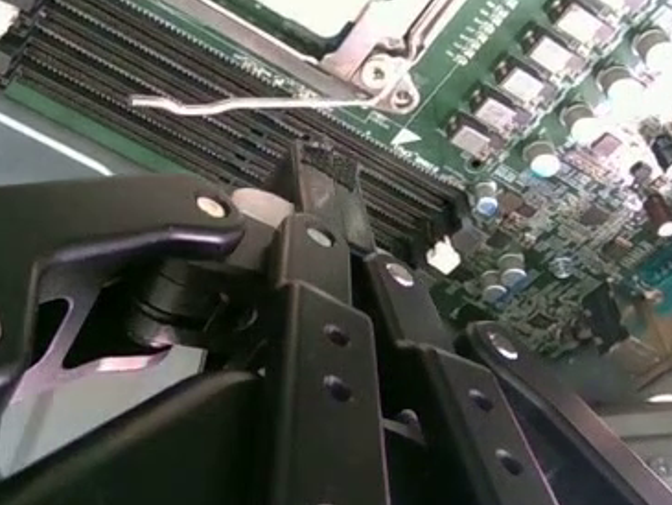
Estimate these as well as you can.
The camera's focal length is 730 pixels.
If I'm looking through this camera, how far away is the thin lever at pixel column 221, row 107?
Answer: 8 inches
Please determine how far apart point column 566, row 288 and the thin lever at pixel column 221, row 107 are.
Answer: 5 inches
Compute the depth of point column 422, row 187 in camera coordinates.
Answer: 9 inches
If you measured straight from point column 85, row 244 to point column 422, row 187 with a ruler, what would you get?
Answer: 6 inches
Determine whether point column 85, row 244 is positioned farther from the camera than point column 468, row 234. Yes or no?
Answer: No
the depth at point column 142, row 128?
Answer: 8 inches
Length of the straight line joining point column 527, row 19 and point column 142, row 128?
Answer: 4 inches
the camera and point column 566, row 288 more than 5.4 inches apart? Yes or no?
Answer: Yes
